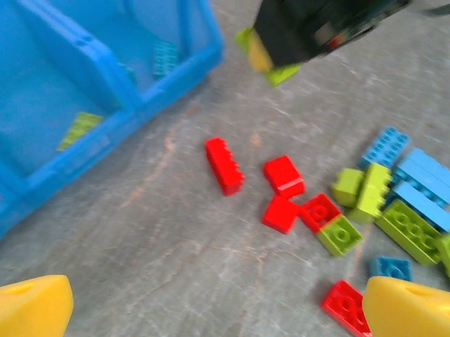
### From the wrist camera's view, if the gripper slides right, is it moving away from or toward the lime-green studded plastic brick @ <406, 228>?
toward

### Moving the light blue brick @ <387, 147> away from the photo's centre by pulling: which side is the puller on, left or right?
right

